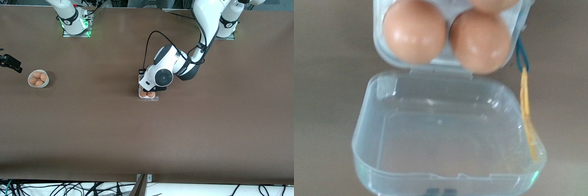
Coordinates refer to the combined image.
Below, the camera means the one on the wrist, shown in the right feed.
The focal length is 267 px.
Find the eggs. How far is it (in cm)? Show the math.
Pixel: (415, 29)
Opposite edges: (384, 21), (444, 41)
Size in pixels = sqrt((444 - 384)^2 + (41 - 21)^2) = 63 px
Real size ≈ 4.0 cm
Distance from the camera = focal length * real size / size in pixels = 267 * 4.0 / 63 = 17.0 cm
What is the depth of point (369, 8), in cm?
20.1
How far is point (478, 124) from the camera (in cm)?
22.6
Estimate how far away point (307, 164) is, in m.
0.296
